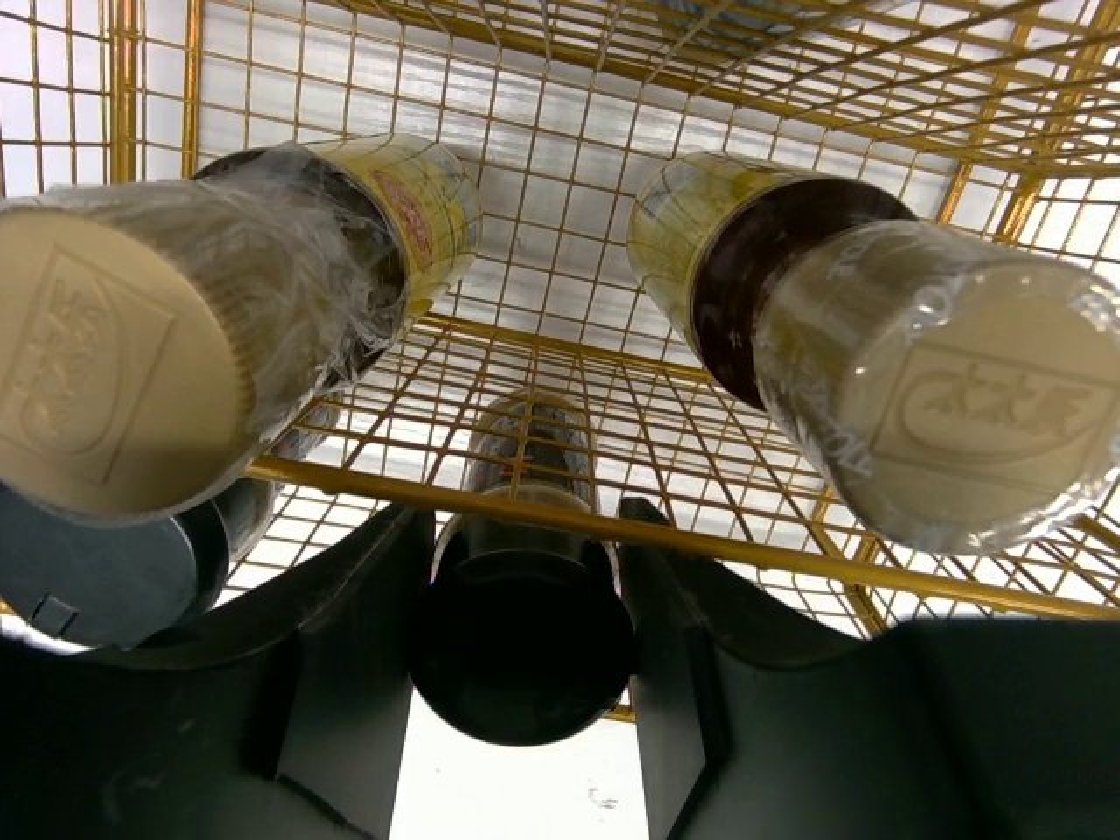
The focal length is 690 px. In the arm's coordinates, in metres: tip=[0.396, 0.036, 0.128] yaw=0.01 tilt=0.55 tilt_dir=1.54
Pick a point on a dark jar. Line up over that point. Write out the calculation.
Dark jar: pixel (522, 651)
Spot straight below the gripper: (527, 509)
Gap right in the image ≈ 0.000 m
Gap up in the image ≈ -0.003 m
Image right, in the arm's axes = (cos(yaw), sin(yaw)) = (cos(0.01), sin(0.01)) = (1.000, 0.010)
Image up, in the arm's axes = (-sin(yaw), cos(yaw)) = (-0.010, 1.000)
Move = gap right × image right + gap up × image up = 0.000 × (1.000, 0.010) + (-0.003) × (-0.010, 1.000) = (0.000, -0.003) m
Target = tip + move = (0.396, 0.036) + (0.000, -0.003) = (0.396, 0.033) m
Length of the move = √(0.000² + (-0.003)²) = 0.003 m
Lined up before moving (within 0.02 m)? 0.003 < 0.02, so yes
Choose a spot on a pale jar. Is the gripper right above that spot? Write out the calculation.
Pale jar: pixel (114, 368)
Spot straight below the gripper: (527, 509)
Gap right in the image ≈ -0.031 m
Gap up in the image ≈ 0.051 m
Image right, in the arm's axes = (cos(yaw), sin(yaw)) = (cos(0.01), sin(0.01)) = (1.000, 0.010)
Image up, in the arm's axes = (-sin(yaw), cos(yaw)) = (-0.010, 1.000)
Move = gap right × image right + gap up × image up = -0.031 × (1.000, 0.010) + 0.051 × (-0.010, 1.000) = (-0.032, 0.051) m
Target = tip + move = (0.396, 0.036) + (-0.032, 0.051) = (0.364, 0.087) m
Length of the move = √((-0.032)² + 0.051²) = 0.060 m
Lined up (within 0.02 m)? 0.060 ≥ 0.02, so no
